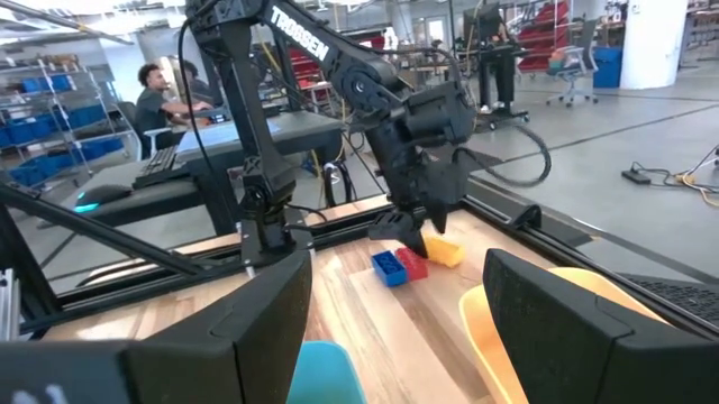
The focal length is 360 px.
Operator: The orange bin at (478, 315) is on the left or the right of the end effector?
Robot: Right.
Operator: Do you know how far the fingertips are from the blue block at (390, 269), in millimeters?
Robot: 425 millimeters.
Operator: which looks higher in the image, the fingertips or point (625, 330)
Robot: The fingertips.
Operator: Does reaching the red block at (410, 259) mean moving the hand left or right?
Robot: Right.
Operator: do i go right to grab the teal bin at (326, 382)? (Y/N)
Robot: N.
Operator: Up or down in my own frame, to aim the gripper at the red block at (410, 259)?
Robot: Down.
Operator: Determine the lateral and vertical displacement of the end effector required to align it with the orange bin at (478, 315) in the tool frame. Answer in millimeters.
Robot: Right: 102 millimeters, down: 178 millimeters.
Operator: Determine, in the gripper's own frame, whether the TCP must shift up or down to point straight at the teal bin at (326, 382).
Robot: Down.
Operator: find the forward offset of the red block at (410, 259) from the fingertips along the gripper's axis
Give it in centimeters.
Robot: 37.9 centimeters.
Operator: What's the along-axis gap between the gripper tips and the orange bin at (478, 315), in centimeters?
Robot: 20.3 centimeters.
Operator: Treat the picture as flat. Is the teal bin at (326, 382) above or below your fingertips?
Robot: Below.
